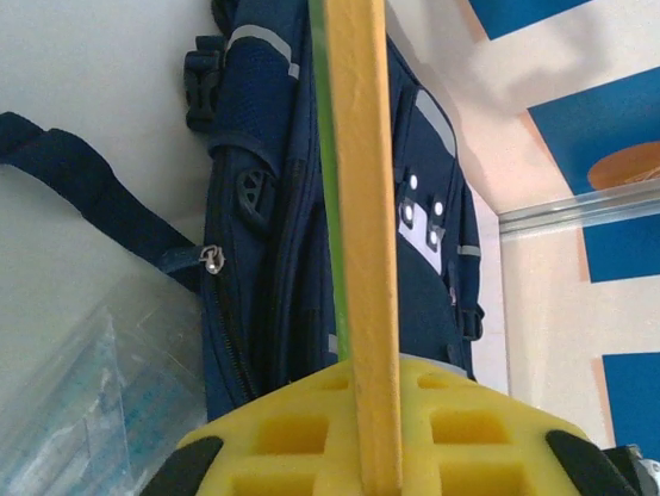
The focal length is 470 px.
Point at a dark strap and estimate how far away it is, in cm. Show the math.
Position in the image: (60, 159)
Edges: (76, 208), (106, 162)
Apparent size = √((106 − 76)² + (208 − 162)²) = 55 px
Actual size ≈ 2.5 cm
Depth = focal length × actual size ÷ apparent size = 470 × 2.5 ÷ 55 = 21.4 cm
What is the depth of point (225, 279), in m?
0.231
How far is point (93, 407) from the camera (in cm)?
21.4
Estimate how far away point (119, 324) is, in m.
0.233
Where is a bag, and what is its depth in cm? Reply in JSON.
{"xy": [259, 270], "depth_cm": 25.0}
